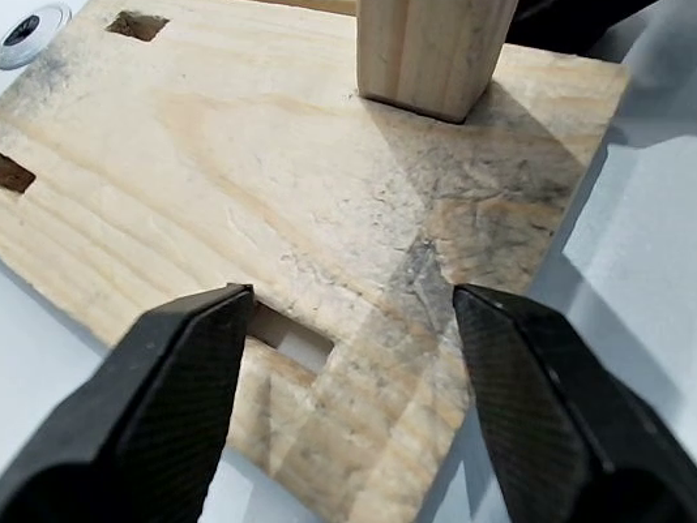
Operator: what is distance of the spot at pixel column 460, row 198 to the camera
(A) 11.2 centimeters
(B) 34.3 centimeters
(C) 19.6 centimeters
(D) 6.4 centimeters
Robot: (A)
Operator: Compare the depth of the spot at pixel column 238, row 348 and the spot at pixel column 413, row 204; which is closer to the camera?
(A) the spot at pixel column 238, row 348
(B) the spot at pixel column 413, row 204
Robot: (A)
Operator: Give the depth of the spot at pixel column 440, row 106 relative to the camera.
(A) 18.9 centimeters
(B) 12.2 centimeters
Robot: (B)
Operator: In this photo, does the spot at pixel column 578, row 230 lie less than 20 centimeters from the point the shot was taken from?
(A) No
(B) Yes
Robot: (B)
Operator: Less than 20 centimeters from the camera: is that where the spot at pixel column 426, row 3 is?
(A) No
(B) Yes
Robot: (B)
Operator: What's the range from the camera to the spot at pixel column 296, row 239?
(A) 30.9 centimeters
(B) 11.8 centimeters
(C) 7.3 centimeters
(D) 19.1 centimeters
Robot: (B)
